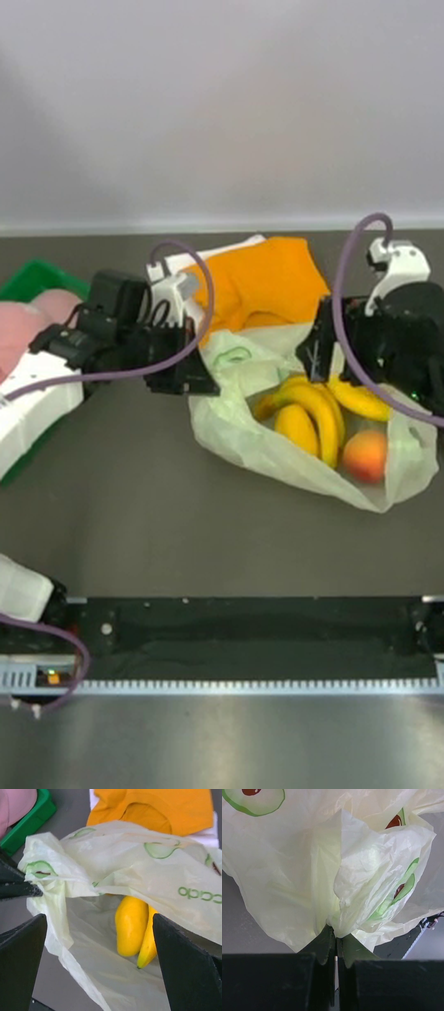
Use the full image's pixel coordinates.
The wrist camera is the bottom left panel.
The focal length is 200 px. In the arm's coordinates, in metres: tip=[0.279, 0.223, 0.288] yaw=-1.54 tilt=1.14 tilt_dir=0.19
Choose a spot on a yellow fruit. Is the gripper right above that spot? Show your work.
Yellow fruit: pixel (132, 923)
Spot straight below the gripper: (139, 931)
Error right in the picture ~ -0.013 m
Error up in the picture ~ 0.015 m
Picture right, in the arm's axes = (cos(yaw), sin(yaw)) = (cos(-1.54), sin(-1.54)) = (0.031, -1.000)
Picture up, in the arm's axes = (-sin(yaw), cos(yaw)) = (1.000, 0.031)
Move = error right * picture right + error up * picture up = -0.013 * (0.031, -1.000) + 0.015 * (1.000, 0.031) = (0.015, 0.013) m
Goal = tip + move = (0.279, 0.223) + (0.015, 0.013) = (0.294, 0.236) m
Length of the move = sqrt(0.015**2 + 0.013**2) = 0.01985 m
Lined up (within 0.02 m)? 0.01985 < 0.02, so yes
